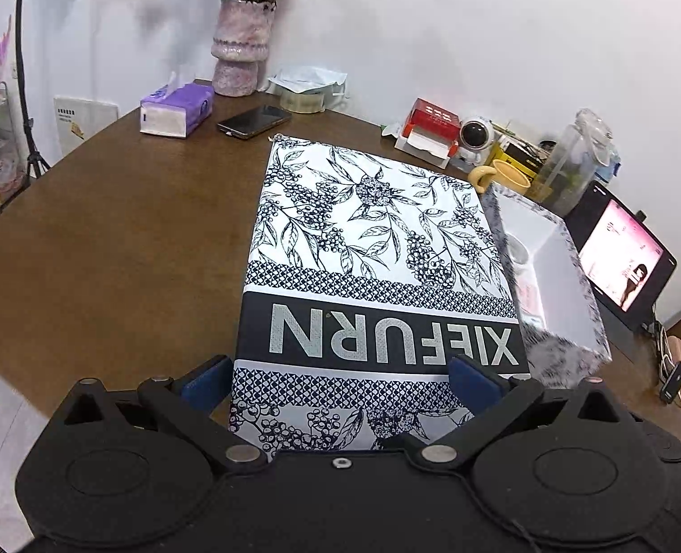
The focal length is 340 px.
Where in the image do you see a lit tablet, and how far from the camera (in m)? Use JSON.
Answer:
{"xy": [621, 258], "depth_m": 0.491}

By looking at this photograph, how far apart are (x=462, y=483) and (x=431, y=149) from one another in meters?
0.668

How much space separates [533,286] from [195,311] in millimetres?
490

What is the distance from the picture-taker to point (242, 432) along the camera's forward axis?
0.357 feet

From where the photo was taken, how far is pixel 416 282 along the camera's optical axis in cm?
16.4

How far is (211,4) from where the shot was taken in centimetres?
56.3

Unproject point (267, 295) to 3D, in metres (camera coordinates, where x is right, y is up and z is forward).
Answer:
(-0.031, -0.008, 0.138)

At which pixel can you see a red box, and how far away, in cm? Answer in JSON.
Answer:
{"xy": [432, 124], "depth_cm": 61.3}

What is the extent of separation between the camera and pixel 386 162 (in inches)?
8.32

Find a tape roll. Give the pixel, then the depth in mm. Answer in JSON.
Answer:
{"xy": [302, 101], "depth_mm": 644}

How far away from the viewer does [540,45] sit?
497 mm

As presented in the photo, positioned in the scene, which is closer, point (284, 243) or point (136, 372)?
point (284, 243)

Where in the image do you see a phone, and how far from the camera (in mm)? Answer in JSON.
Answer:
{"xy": [255, 121], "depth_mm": 563}

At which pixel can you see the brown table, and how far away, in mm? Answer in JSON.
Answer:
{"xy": [109, 249], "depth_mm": 320}

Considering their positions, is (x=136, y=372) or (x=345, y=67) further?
(x=345, y=67)

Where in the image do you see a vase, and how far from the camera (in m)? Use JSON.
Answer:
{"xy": [241, 47], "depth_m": 0.553}

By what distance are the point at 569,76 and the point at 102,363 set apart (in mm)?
950

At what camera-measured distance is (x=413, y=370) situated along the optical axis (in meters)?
0.139

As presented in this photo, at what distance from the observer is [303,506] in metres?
0.047

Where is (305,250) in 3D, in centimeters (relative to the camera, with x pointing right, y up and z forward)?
(-1.6, 1.2, 15.4)

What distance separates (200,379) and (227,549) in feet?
0.257

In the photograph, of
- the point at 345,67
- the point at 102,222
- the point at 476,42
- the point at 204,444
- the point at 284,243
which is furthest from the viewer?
the point at 345,67

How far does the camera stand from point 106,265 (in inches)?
12.11
